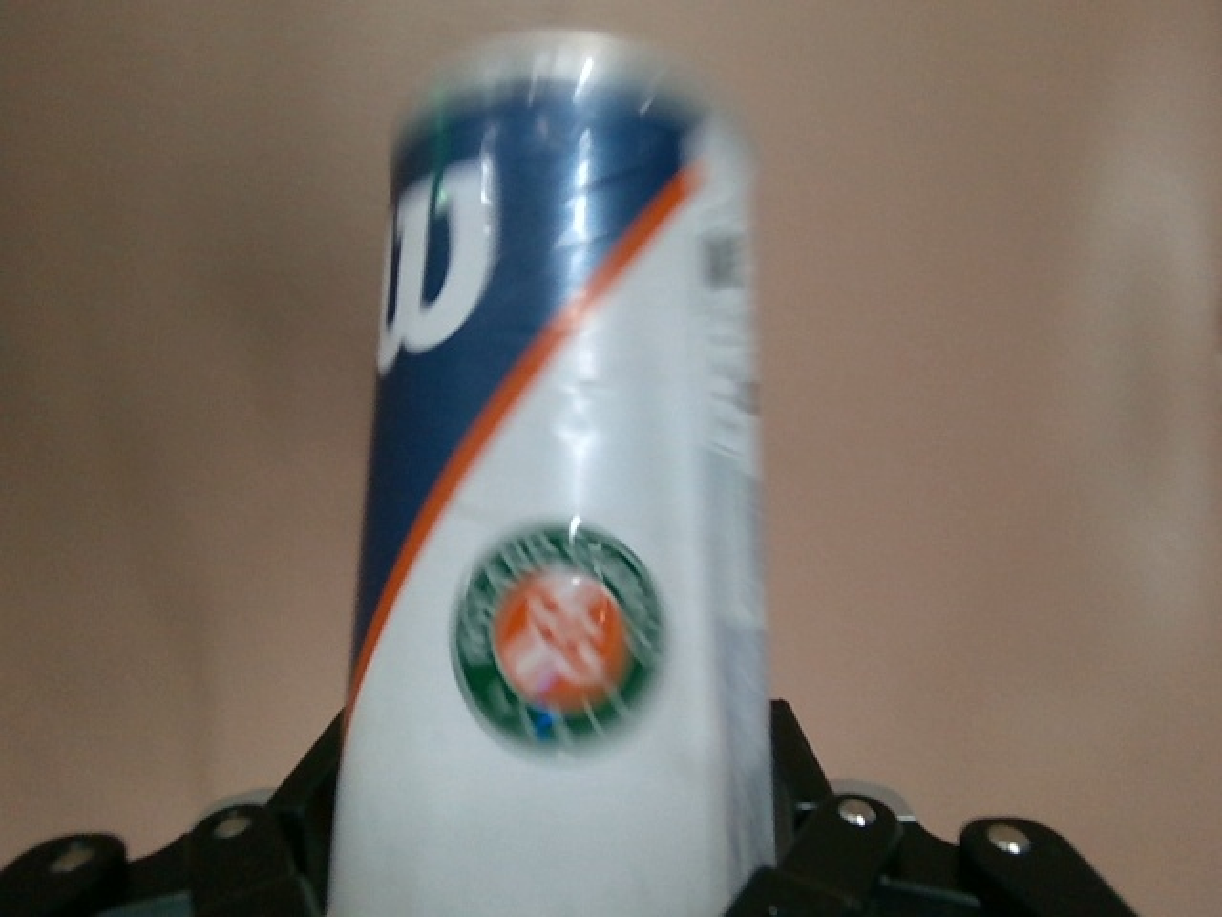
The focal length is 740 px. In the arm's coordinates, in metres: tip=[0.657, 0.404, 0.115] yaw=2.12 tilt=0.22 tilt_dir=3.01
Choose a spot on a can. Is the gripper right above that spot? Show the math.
Can: at (558, 755)
Where the gripper would land: (566, 730)
Error right in the picture ≈ -0.007 m
Error up in the picture ≈ 0.017 m, ignoring height (the point only appears below the landing spot because of the viewpoint)
Picture right, in the arm's axes = (cos(yaw), sin(yaw)) = (cos(2.12), sin(2.12)) = (-0.522, 0.853)
Picture up, in the arm's axes = (-sin(yaw), cos(yaw)) = (-0.853, -0.522)
Move = error right × picture right + error up × picture up = -0.007 × (-0.522, 0.853) + 0.017 × (-0.853, -0.522) = (-0.011, -0.015) m
New position = tip + move = (0.657, 0.404) + (-0.011, -0.015) = (0.646, 0.389) m
Distance to move = √((-0.011)² + (-0.015)²) = 0.019 m
Lined up (within 0.02 m)? 0.019 < 0.02, so yes
